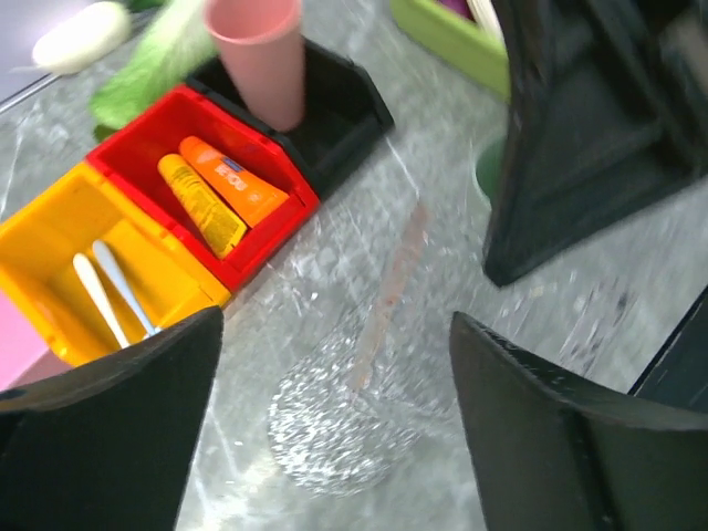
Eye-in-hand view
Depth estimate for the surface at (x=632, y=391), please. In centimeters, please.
36.1 cm
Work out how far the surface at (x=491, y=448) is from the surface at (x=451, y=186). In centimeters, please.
37.9 cm
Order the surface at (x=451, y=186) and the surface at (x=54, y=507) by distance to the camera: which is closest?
The surface at (x=54, y=507)
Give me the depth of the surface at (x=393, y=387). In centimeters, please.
37.2 cm
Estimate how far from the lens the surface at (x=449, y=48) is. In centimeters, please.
49.0 cm
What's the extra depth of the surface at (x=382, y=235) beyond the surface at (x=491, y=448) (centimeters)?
32.9 cm
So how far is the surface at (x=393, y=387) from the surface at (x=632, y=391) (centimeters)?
20.1 cm
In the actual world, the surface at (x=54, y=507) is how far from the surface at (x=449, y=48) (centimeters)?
53.5 cm
